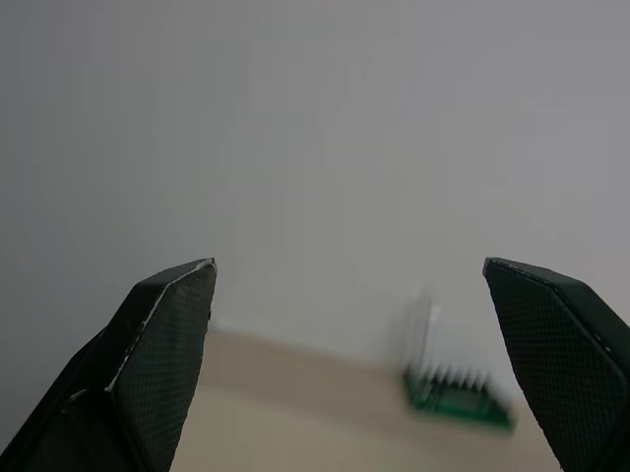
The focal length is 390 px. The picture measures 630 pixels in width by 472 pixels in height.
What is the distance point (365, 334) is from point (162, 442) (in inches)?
28.00

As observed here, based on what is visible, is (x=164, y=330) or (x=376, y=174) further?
(x=376, y=174)

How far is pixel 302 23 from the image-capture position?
739 mm

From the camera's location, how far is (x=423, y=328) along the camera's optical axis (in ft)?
2.36

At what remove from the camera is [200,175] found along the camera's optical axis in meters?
0.77

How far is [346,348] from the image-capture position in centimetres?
76.4

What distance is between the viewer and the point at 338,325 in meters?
0.76

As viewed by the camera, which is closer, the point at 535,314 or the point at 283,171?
the point at 535,314

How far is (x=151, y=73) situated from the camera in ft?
2.52

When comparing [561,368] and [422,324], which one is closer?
[561,368]

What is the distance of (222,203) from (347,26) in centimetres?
41.7

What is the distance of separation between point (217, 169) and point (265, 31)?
28.1 cm

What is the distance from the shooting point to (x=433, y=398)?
59.0cm

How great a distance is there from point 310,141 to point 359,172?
0.368 ft

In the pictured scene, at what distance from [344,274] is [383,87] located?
0.37 meters

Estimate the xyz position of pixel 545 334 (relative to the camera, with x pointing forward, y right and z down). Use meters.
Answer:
(0.075, 0.045, 0.019)

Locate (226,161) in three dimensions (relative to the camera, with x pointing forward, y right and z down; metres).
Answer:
(0.761, -0.171, -0.148)

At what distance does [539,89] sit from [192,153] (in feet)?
2.28

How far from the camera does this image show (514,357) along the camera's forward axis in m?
0.09

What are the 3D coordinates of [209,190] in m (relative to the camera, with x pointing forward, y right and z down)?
(0.770, -0.208, -0.093)

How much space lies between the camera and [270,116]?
75.0 centimetres
